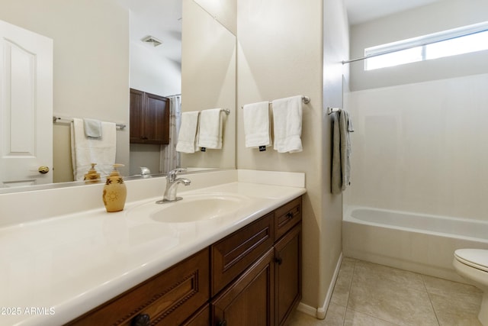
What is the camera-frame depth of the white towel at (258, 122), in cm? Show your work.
Opposite edges: (255, 102), (258, 147)
Physical size across the view: about 32.0 cm
Size in pixels = sqrt((258 - 255)^2 + (147 - 102)^2) = 45 px
Focal length: about 220 px
Depth = focal length * physical size / size in pixels = 220 * 32.0 / 45 = 156.4 cm
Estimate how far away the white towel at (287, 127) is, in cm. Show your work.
Opposite edges: (287, 97), (289, 152)
Physical size across the view: about 35.6 cm
Size in pixels = sqrt((289 - 287)^2 + (152 - 97)^2) = 55 px
Depth = focal length * physical size / size in pixels = 220 * 35.6 / 55 = 142.4 cm
